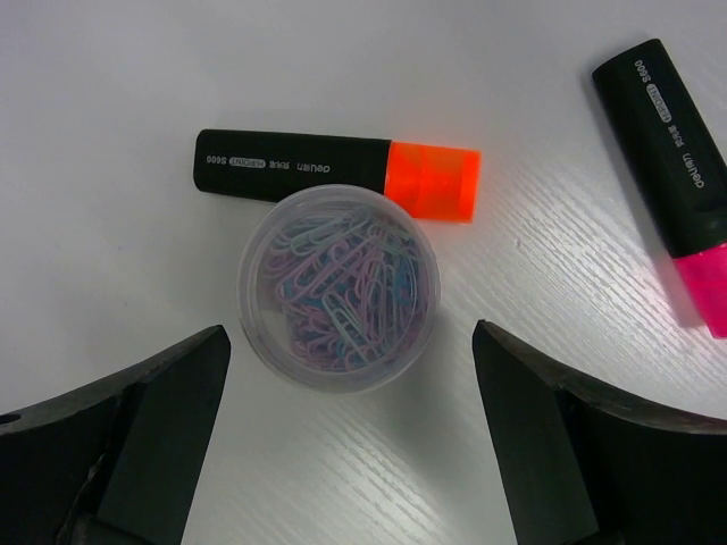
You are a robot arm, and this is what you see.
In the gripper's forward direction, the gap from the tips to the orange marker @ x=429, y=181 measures 44 mm.
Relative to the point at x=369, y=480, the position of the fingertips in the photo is higher.
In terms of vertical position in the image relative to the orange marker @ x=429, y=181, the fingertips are further down.
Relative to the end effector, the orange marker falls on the right.
